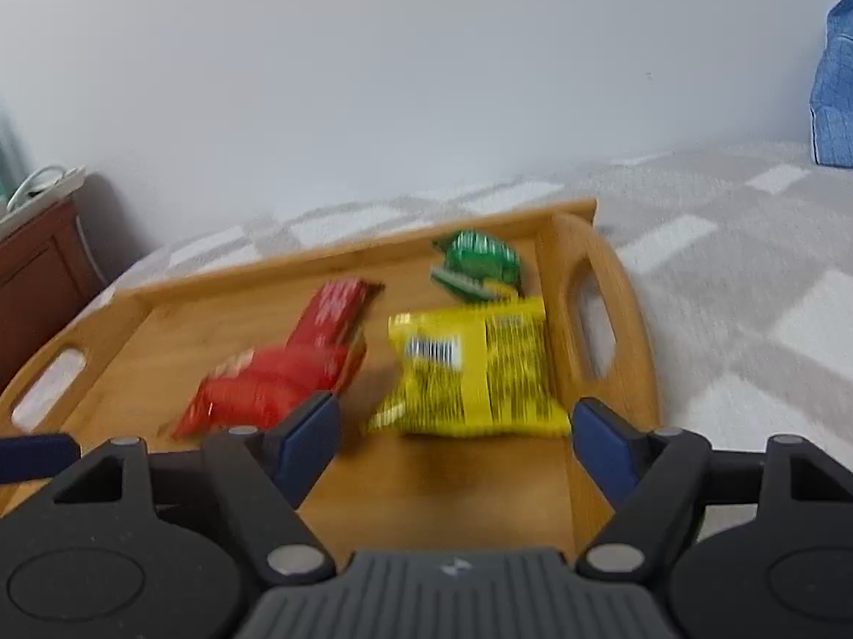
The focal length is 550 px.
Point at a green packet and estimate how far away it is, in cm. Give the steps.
Location: (474, 255)
Opposite edges: (435, 247), (520, 263)
Size in pixels = √((520 − 435)² + (263 − 247)²) = 86 px
True size ≈ 4.5 cm
Depth = focal length × true size / size in pixels = 550 × 4.5 / 86 = 28.8 cm
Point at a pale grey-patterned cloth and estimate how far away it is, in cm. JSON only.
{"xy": [825, 304], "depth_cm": 23.8}
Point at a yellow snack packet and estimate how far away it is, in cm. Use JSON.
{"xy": [474, 364], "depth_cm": 22.2}
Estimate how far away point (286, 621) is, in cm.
4.5
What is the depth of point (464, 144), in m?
0.574
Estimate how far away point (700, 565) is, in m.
0.052
